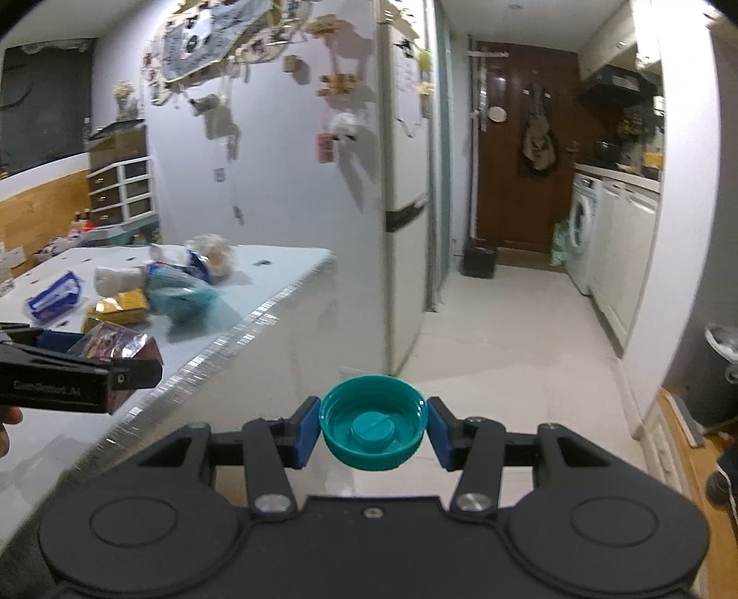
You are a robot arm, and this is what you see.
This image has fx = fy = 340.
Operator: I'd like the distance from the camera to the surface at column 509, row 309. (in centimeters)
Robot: about 199.2 cm
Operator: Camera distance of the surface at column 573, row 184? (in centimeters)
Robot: about 248.8 cm
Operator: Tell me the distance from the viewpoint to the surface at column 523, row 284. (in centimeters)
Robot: about 232.4 cm
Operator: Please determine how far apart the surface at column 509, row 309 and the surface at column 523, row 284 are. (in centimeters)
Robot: about 45.6 cm
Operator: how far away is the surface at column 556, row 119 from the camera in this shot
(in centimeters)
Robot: about 228.4 cm
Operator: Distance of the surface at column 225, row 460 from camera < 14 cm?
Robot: yes
